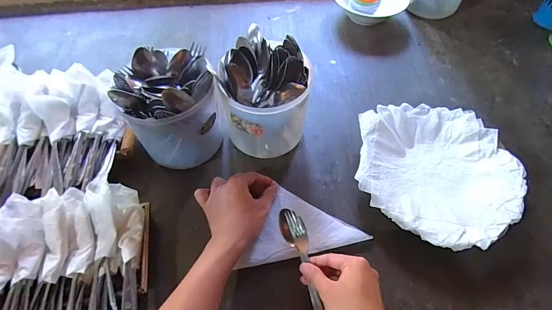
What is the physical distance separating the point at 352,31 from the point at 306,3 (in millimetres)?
142

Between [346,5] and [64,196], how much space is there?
2.287ft

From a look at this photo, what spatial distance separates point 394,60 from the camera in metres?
0.690

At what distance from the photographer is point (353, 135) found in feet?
1.888

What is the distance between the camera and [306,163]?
543 millimetres

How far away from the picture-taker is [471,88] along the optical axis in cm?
64.4

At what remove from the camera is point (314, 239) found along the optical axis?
46.1 centimetres

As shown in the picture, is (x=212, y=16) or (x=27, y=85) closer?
(x=27, y=85)

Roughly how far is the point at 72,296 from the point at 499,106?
774 millimetres

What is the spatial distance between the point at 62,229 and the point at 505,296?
609 millimetres

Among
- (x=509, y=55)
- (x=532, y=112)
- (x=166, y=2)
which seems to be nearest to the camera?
(x=532, y=112)

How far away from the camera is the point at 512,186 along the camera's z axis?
1.583 ft

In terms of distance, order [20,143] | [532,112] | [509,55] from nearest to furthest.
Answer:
1. [20,143]
2. [532,112]
3. [509,55]

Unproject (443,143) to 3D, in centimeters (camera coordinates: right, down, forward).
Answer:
(28.7, -2.1, 54.0)

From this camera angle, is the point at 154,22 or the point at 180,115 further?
the point at 154,22

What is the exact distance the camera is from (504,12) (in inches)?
29.88

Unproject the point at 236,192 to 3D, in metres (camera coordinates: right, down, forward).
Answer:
(-0.054, 0.051, 0.432)

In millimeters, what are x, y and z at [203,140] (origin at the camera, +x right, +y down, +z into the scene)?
(-120, -24, 523)

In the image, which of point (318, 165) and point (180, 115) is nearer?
point (180, 115)

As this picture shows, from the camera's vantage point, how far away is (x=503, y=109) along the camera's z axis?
61.3cm

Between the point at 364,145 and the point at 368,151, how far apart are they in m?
0.011

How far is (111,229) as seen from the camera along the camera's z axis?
1.411ft

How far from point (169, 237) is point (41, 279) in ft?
0.527
